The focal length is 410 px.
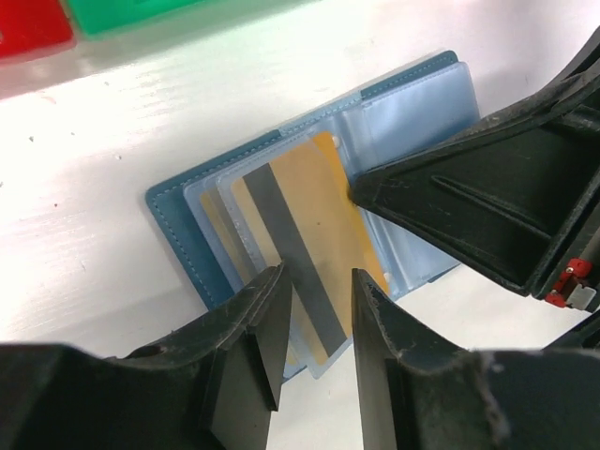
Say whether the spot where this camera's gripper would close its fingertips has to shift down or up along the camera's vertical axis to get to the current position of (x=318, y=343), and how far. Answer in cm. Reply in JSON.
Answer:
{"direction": "down", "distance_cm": 3.6}

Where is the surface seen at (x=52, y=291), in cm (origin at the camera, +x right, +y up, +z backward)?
(-8.5, -2.3, -14.6)

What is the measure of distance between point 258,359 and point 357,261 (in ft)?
0.326

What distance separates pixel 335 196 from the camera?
17.6cm

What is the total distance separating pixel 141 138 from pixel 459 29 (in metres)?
0.161

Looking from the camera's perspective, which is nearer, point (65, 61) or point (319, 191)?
point (65, 61)

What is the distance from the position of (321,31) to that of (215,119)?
5.9 centimetres

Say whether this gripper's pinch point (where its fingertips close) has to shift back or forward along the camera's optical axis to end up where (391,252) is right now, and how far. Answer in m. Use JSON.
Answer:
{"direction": "forward", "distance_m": 0.047}

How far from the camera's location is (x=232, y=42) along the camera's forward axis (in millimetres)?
157

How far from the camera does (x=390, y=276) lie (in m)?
0.199

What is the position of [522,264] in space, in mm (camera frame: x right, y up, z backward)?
(82, -15, -144)

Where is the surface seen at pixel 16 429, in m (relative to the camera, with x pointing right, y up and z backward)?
(-0.021, -0.015, -0.031)

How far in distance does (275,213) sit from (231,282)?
0.033 metres

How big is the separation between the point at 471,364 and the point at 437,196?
0.132 metres

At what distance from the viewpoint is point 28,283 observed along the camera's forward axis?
0.468 ft

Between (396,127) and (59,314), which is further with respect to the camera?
(396,127)

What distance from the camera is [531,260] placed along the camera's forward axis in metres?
0.142

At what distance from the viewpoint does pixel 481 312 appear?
23.9cm

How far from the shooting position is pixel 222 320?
93 mm

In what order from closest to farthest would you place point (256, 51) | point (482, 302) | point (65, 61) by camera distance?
point (65, 61), point (256, 51), point (482, 302)

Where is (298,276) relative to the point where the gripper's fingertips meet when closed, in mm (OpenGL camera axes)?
(-7, -3, -25)

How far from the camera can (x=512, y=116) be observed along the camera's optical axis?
5.71 inches

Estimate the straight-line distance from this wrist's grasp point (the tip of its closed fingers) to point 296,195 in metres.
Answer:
0.037

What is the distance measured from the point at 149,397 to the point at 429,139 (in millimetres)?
178

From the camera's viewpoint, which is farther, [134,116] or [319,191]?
[319,191]

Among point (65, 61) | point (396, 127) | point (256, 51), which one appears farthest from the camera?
point (396, 127)

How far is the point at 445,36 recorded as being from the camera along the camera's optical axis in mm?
197
